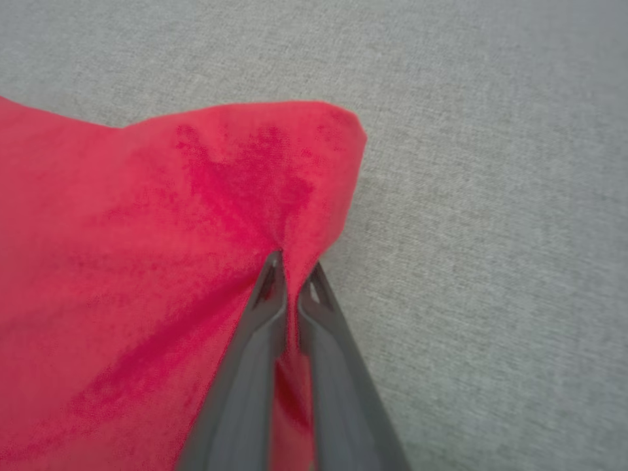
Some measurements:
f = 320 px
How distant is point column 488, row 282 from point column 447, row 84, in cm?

10.0 cm

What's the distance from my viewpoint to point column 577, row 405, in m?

0.112 m

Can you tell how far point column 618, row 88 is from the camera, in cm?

16.9 cm

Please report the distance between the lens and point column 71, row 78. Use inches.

6.8 in

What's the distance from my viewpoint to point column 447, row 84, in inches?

6.5 in

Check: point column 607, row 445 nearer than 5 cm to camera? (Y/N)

N

